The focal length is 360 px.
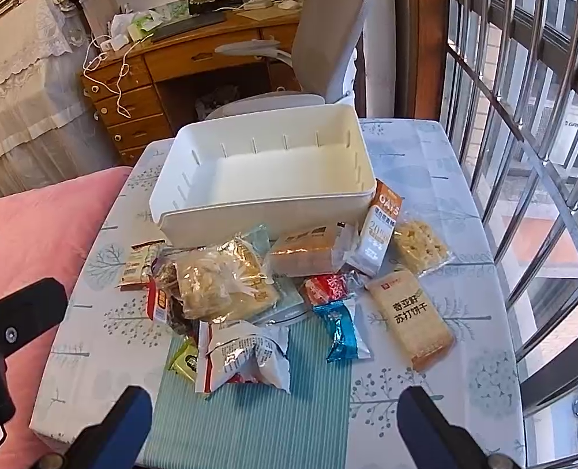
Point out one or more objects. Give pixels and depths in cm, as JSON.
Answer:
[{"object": "empty white bin", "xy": [266, 208], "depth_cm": 46.0}]

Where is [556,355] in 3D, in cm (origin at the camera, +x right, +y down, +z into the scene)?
(47.7, 18.7, 46.1)

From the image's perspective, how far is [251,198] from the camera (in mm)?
589

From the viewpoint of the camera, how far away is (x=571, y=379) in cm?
38.4

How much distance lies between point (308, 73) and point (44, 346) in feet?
3.526

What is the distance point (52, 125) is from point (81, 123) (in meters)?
0.151

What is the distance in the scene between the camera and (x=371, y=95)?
120.2cm

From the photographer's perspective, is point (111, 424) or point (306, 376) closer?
point (111, 424)

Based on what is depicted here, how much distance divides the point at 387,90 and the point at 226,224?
0.992 meters

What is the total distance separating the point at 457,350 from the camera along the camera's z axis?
37.1 centimetres

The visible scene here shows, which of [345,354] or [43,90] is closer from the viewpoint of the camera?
[345,354]

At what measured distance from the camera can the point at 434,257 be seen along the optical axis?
43.0 centimetres

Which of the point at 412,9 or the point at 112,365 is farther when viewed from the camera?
the point at 412,9

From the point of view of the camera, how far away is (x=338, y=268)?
0.401 metres

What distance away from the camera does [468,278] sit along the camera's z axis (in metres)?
0.434

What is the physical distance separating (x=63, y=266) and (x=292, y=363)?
66.6cm

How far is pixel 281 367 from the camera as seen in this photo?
35.2cm

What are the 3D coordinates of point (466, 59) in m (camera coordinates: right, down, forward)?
(0.472, -0.493, 0.783)
